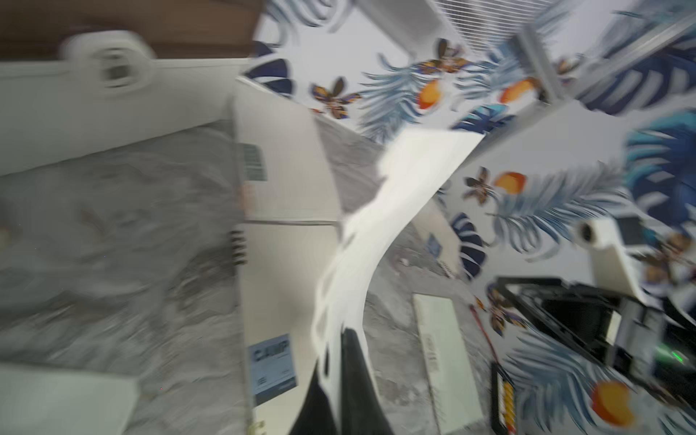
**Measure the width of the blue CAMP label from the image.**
About 5.3 centimeters.

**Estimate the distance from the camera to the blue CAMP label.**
Depth: 29.3 centimeters.

